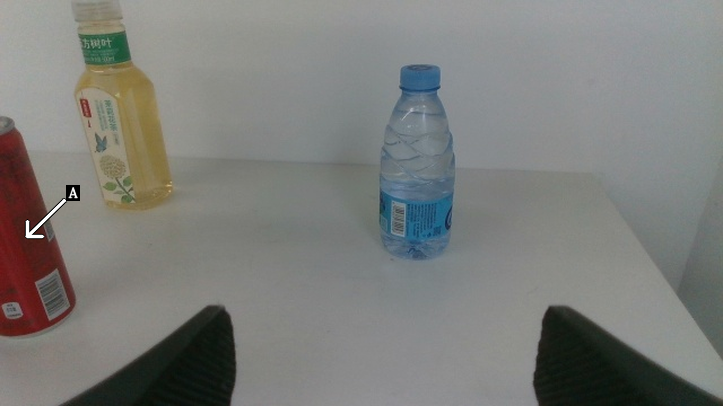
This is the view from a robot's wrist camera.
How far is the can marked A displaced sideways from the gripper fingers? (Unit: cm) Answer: 22.8 cm left
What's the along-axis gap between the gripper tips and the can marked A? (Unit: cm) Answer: 21.0 cm
